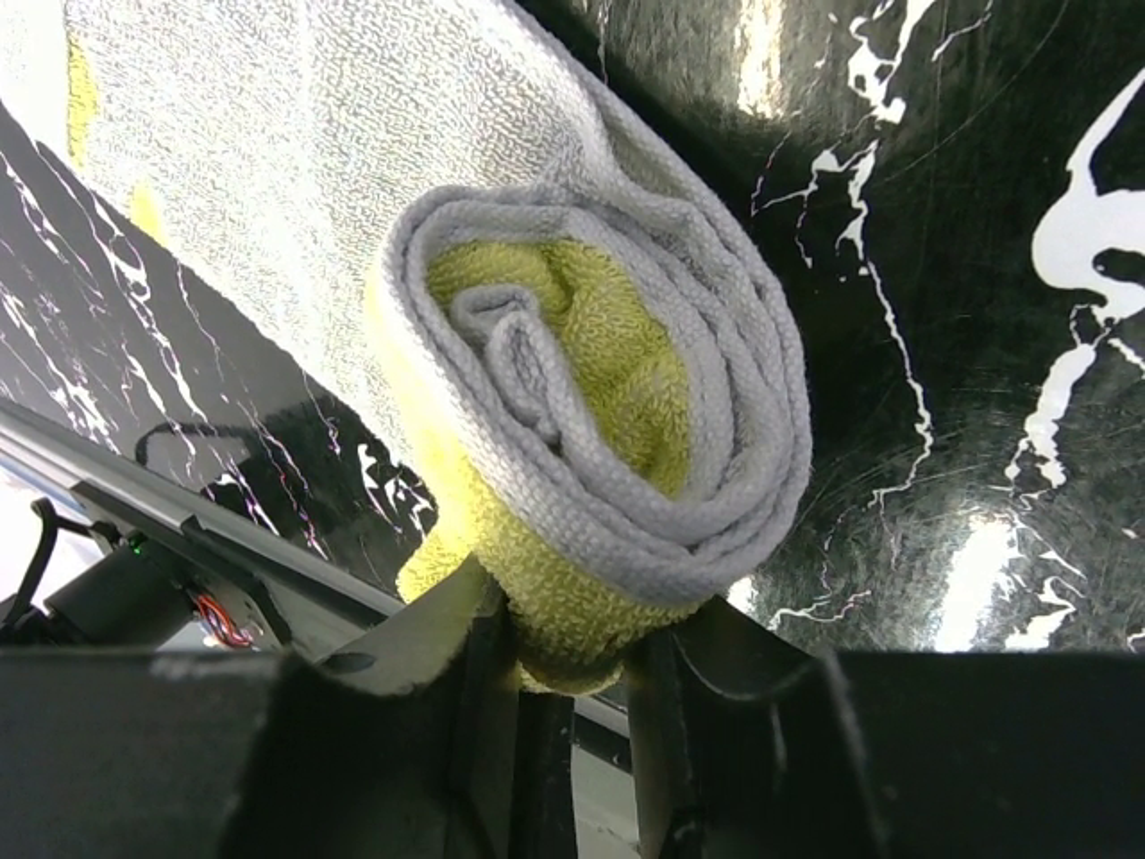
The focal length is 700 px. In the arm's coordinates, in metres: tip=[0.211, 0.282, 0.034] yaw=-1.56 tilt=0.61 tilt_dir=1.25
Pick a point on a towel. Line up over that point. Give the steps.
Towel: at (432, 206)
Going straight down, the gripper lands at: (631, 462)
Error right in the picture ≈ -0.021 m
Error up in the picture ≈ 0.066 m
Picture right, in the arm's axes = (cos(yaw), sin(yaw)) = (cos(-1.56), sin(-1.56)) = (0.011, -1.000)
Picture up, in the arm's axes = (-sin(yaw), cos(yaw)) = (1.000, 0.011)
Move = error right · picture right + error up · picture up = -0.021 · (0.011, -1.000) + 0.066 · (1.000, 0.011) = (0.066, 0.022) m
Target = tip + move = (0.211, 0.282) + (0.066, 0.022) = (0.277, 0.304) m
Length of the move = √(0.066² + 0.022²) = 0.070 m
Already lined up (within 0.02 m)? 0.070 ≥ 0.02, so no
